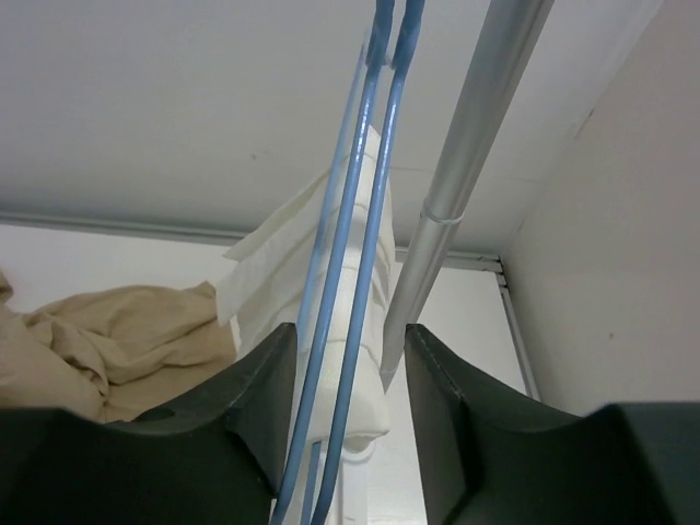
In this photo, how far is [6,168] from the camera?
2.141 feet

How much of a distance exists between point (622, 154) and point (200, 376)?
61.8cm

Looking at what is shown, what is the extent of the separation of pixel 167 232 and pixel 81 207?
0.497 ft

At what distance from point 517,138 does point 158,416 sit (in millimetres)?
658

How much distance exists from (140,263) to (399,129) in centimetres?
44.5

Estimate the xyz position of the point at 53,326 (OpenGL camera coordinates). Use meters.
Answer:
(-0.360, -0.069, -0.503)

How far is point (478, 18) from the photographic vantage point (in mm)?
501

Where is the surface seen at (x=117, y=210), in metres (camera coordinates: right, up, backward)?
(-0.409, 0.098, -0.726)

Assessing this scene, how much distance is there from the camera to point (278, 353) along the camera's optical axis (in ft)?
0.366

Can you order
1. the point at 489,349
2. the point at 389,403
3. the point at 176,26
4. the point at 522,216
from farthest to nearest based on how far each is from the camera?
the point at 522,216 > the point at 489,349 > the point at 389,403 > the point at 176,26

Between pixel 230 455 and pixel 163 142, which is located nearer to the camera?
pixel 230 455

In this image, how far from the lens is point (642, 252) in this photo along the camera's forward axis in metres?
0.506

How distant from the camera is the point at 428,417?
10.2cm

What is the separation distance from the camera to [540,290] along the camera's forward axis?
0.701 meters

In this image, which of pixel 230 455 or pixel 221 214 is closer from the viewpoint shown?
pixel 230 455

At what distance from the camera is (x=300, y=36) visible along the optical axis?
1.699 feet

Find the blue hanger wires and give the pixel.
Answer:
(373, 219)

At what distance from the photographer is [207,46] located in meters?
0.523
